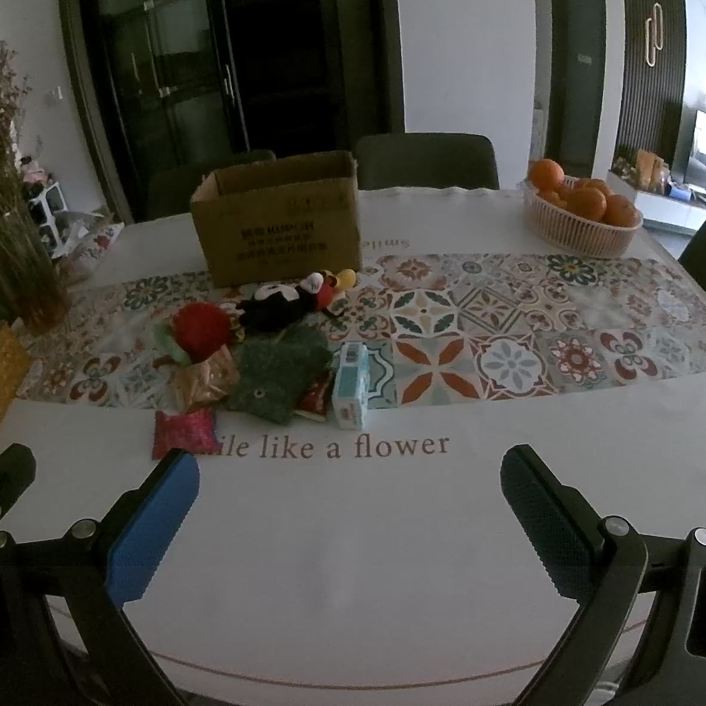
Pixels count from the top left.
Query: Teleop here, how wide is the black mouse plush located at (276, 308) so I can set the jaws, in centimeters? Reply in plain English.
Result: 5.2 cm
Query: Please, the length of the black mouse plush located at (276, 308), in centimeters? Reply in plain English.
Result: I make the black mouse plush located at (276, 308) about 10.0 cm.
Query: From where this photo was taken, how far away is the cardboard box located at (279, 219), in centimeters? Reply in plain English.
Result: Maybe 47.5 cm.
